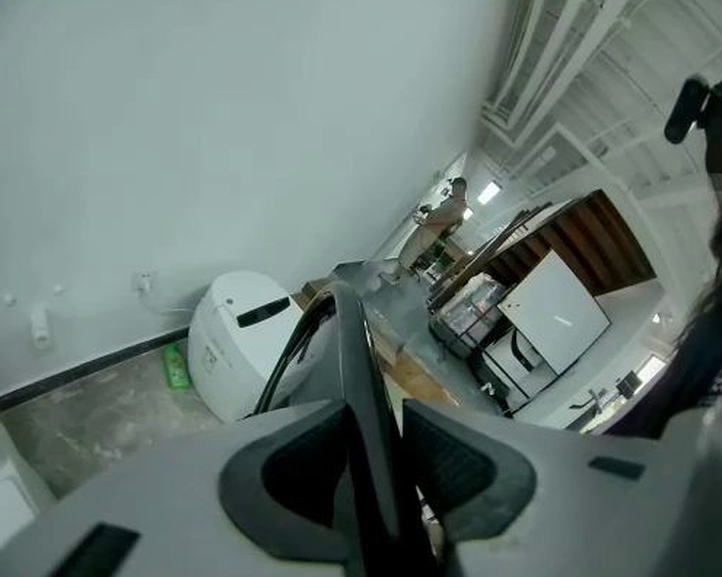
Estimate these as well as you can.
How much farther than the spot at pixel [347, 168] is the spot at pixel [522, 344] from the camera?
1.32 m
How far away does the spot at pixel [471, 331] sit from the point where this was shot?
2.62 m
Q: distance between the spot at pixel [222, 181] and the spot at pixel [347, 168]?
0.68 m
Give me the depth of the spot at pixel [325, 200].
1.18 m
